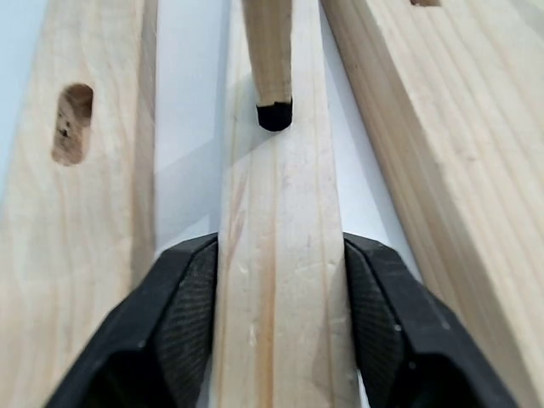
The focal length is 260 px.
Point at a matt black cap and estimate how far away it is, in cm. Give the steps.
Pixel: (274, 115)
Edges: (259, 120), (291, 114)
Size in pixels = √((291 - 259)² + (120 - 114)²) = 33 px
Physical size ≈ 1.2 cm
Depth = focal length · physical size / size in pixels = 260 · 1.2 / 33 = 9.5 cm
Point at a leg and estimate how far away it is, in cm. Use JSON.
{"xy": [268, 42], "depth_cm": 6.5}
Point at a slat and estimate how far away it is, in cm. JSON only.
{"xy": [277, 195], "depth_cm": 8.8}
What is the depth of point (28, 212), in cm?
8.6
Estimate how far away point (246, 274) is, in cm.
8.1
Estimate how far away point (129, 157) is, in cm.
9.4
